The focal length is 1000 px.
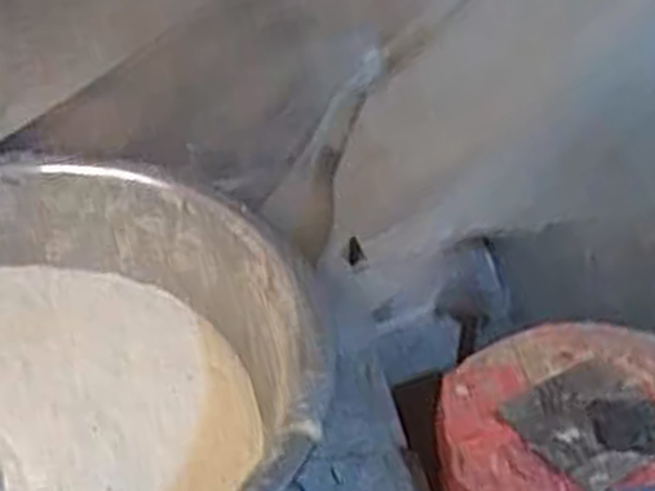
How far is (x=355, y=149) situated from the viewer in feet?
3.471

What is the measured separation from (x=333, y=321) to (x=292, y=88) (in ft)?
0.814

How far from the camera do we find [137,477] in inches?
33.87

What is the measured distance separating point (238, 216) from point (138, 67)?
0.636ft

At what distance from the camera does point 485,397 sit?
96.8 cm

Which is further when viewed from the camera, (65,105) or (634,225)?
(634,225)

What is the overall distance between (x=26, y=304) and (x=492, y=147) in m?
0.506

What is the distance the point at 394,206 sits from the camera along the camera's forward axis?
40.36 inches

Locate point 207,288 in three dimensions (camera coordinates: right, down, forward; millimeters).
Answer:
(-126, 45, 1039)

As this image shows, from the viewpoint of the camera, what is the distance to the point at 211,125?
106.4cm

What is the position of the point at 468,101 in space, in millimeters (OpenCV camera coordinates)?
(138, -143, 1025)

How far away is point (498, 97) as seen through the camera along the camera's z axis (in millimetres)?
1014

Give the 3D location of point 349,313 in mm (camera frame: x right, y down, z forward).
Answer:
(22, 72, 1063)

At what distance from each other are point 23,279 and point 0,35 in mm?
263

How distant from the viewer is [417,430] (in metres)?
1.179

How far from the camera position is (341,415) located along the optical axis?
1011 mm

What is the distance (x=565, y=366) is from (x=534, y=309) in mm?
222

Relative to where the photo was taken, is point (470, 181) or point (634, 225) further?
point (634, 225)

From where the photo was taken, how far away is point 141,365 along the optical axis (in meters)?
0.983

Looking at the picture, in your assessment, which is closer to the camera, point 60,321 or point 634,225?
point 60,321

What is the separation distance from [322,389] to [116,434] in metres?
0.228
